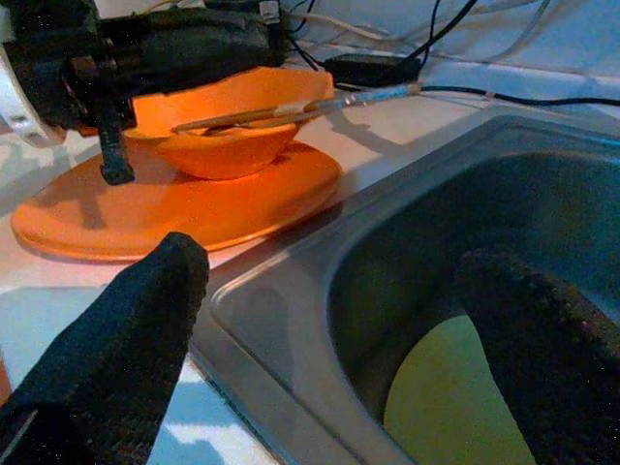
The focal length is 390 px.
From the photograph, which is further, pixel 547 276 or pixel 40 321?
pixel 40 321

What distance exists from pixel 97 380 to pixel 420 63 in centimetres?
56.1

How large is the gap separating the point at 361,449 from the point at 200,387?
75mm

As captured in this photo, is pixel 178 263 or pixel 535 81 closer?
pixel 178 263

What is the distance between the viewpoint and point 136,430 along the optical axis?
67 mm

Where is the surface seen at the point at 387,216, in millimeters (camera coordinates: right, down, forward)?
(56, -8, 287)

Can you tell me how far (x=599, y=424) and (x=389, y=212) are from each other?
23.2cm

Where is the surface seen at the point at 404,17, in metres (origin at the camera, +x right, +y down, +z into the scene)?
(0.128, -0.286, 0.527)

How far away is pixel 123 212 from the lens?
0.29 m

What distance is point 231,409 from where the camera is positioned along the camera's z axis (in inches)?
6.41

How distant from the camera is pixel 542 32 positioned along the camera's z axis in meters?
0.43

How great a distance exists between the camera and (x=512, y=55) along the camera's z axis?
46.1 cm

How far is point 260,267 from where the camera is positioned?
23.6cm

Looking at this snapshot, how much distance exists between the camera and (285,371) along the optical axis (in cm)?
17.5

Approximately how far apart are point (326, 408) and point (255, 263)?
0.336ft

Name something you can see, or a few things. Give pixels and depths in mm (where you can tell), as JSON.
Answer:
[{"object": "utensil", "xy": [292, 110], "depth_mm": 275}, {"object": "orange bowl", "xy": [218, 137]}, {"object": "orange plate", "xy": [166, 204], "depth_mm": 295}]

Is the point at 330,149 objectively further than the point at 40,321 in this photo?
Yes

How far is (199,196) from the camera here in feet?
1.00
